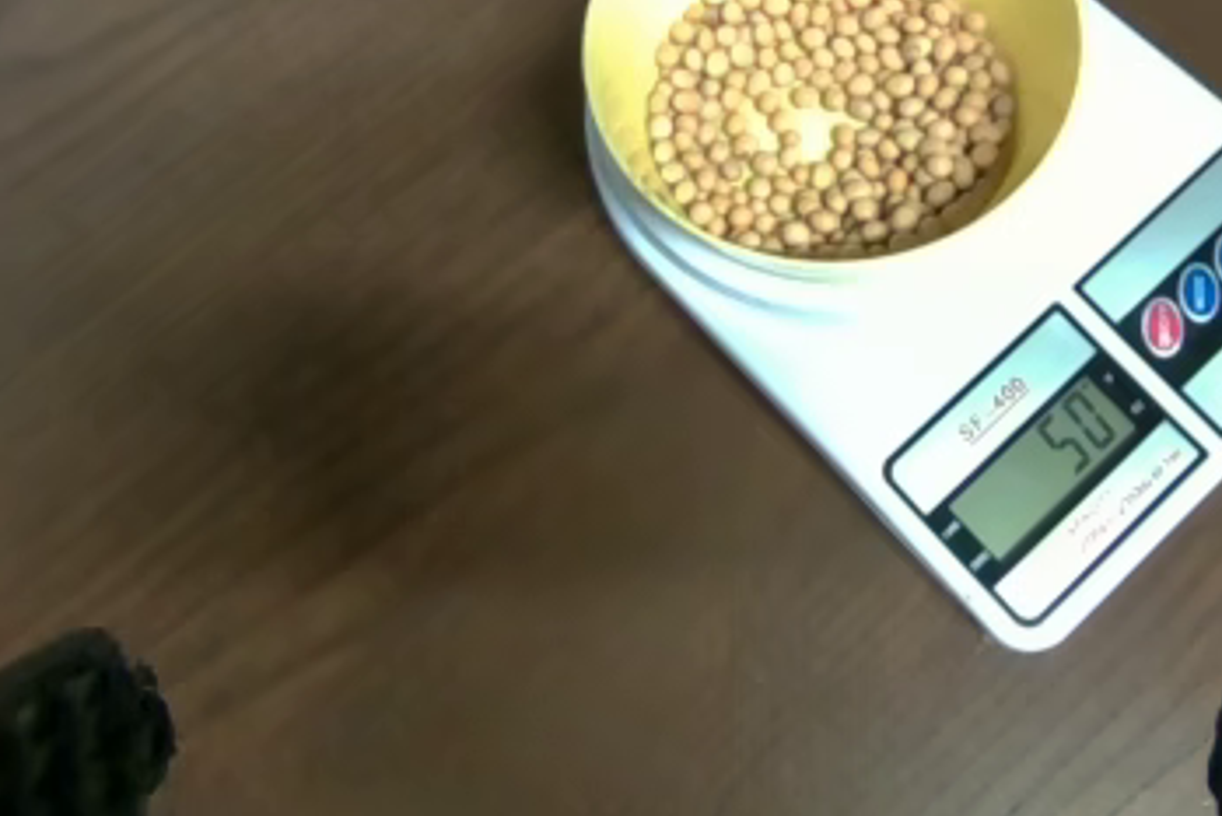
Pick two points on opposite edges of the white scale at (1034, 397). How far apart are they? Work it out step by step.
Real size ≈ 15.0 cm
Opposite edges: (793, 418), (1157, 54)
Size in pixels = √((1157 − 793)² + (418 − 54)²) = 515 px
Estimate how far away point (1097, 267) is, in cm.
31.0
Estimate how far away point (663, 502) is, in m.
0.318
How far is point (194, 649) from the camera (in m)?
0.316
